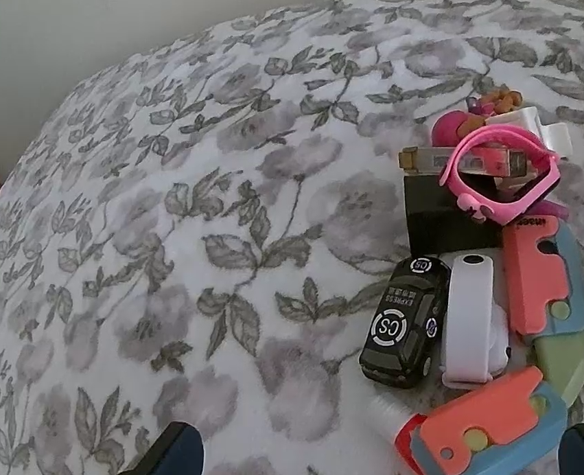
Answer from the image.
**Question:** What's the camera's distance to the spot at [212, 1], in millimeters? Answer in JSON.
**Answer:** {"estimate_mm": 645}

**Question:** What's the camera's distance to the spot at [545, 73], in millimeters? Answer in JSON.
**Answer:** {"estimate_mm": 290}

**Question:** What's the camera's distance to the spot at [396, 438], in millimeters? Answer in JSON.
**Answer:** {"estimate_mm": 168}

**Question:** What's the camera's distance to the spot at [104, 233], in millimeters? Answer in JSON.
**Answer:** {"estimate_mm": 373}

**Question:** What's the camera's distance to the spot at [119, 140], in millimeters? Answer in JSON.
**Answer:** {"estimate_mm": 481}

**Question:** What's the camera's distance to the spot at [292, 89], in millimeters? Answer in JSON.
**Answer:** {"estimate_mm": 396}

